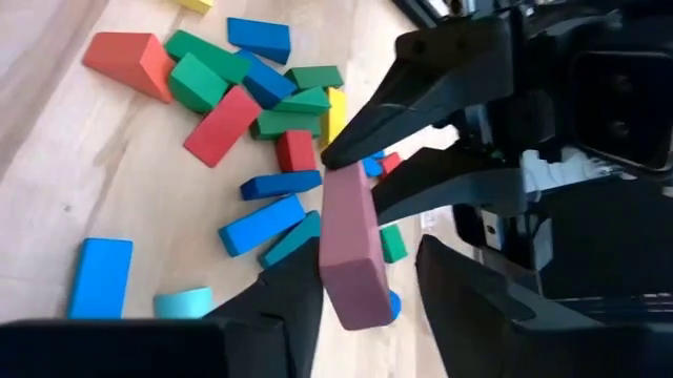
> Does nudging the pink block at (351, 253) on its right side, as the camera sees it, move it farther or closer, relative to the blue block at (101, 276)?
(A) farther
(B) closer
B
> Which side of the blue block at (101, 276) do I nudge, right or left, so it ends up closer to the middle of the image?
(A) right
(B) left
B
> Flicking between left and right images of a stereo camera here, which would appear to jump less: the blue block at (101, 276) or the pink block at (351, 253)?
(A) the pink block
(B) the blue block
B
